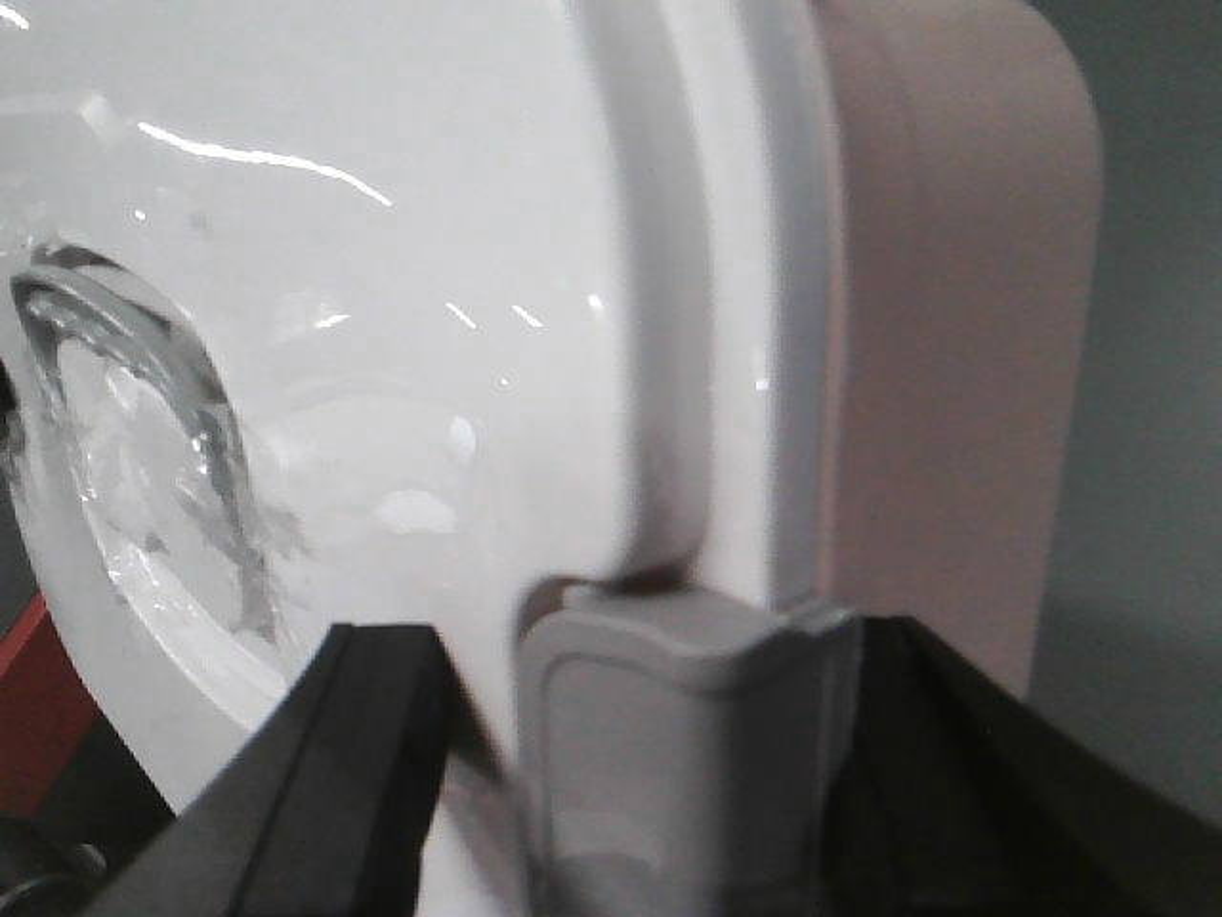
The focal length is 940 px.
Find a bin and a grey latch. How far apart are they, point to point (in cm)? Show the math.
Bin: at (382, 287), depth ~ 10.0 cm
Grey latch: at (667, 744), depth ~ 8.1 cm
Offset in the image plane ~ 5.1 cm
Depth offset = 10.0 - 8.1 = 1.9 cm
Distance = sqrt(offset in the image plane**2 + depth offset**2) = sqrt(5.1**2 + 1.9**2) = 5.4 cm
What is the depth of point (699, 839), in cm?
8.4
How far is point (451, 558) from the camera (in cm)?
10.6
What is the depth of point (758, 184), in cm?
7.8
